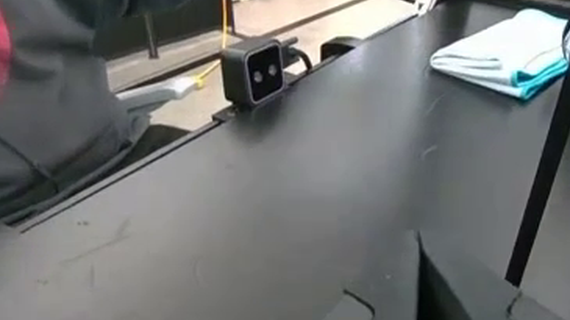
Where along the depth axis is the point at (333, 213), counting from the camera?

Around 31.3 cm

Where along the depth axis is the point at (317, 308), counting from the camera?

Around 25.3 cm

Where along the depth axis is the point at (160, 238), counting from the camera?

Around 30.1 cm

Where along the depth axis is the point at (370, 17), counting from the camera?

Around 307.5 cm

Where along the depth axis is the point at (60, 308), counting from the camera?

Around 26.2 cm

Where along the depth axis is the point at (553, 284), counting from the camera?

Around 25.5 cm

